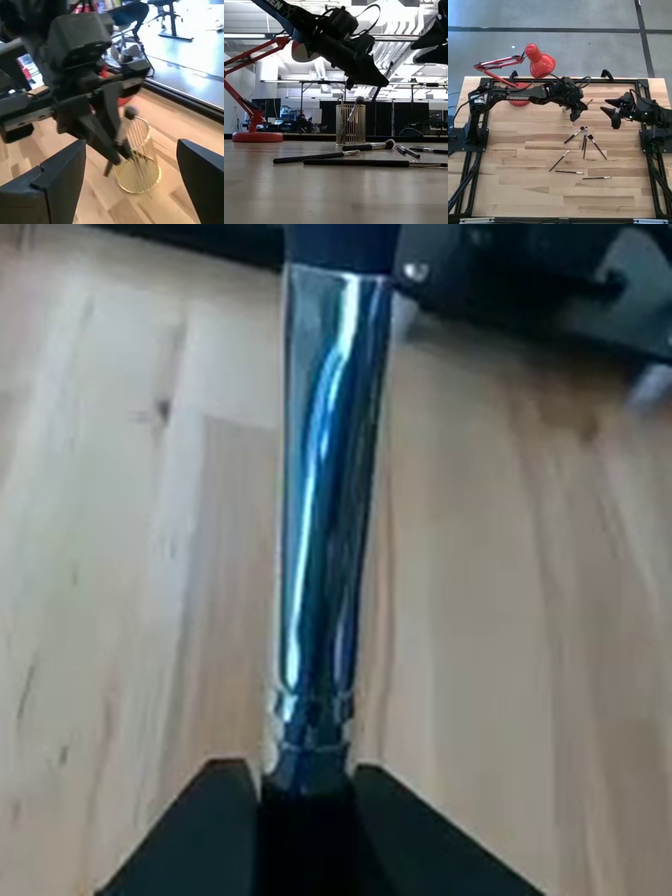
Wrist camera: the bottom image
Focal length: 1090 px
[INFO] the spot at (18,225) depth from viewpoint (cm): 39
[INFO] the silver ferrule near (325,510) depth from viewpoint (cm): 8
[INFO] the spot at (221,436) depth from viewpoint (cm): 35
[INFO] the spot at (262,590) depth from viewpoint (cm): 32
